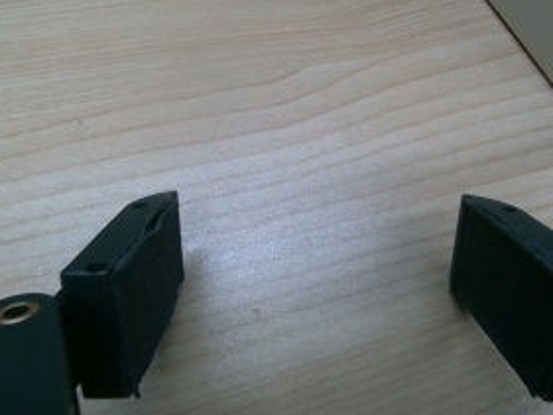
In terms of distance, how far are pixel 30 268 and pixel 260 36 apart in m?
0.103

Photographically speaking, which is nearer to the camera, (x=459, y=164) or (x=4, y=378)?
(x=4, y=378)

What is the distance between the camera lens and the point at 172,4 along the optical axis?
0.156 m

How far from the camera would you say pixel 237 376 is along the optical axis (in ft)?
0.320

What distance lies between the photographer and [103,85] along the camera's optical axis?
0.137m

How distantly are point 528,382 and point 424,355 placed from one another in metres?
0.031

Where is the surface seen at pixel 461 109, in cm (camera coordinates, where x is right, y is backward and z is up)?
(5.9, -13.4, 3.1)

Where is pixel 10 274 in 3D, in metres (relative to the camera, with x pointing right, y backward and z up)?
(-0.067, -0.108, -0.017)

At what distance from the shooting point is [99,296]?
0.063 m

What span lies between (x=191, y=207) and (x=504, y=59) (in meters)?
0.117

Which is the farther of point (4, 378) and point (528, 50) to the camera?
point (528, 50)

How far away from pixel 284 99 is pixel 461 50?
0.066 m

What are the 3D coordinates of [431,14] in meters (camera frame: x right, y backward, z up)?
(0.057, -0.155, 0.071)

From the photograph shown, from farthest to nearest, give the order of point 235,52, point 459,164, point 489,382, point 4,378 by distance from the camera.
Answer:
1. point 235,52
2. point 459,164
3. point 489,382
4. point 4,378

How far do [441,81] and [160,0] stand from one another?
0.106 m

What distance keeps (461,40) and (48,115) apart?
141 mm

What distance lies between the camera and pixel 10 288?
10.7cm

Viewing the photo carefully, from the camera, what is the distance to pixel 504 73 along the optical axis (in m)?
0.142

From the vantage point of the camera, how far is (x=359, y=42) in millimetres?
148

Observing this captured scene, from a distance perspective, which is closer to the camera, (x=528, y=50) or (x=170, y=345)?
(x=170, y=345)

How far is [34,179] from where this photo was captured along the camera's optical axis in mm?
121

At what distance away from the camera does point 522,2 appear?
141 millimetres

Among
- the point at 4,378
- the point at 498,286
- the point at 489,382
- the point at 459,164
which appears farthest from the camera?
the point at 459,164
